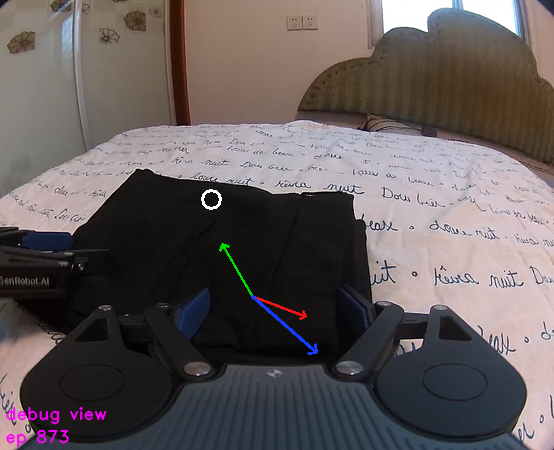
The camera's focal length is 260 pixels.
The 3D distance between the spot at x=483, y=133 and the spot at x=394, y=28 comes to 77 cm.
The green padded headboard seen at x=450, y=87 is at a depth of 100 cm.
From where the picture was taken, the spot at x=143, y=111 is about 114 cm away.
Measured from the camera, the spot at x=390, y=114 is 119 cm away.
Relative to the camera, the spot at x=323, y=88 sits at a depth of 121 cm.
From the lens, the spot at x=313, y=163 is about 38 cm away.
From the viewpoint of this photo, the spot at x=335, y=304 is 13 cm away.
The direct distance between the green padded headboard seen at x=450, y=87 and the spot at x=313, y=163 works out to 128 cm.
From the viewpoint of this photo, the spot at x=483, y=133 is 106 cm away.
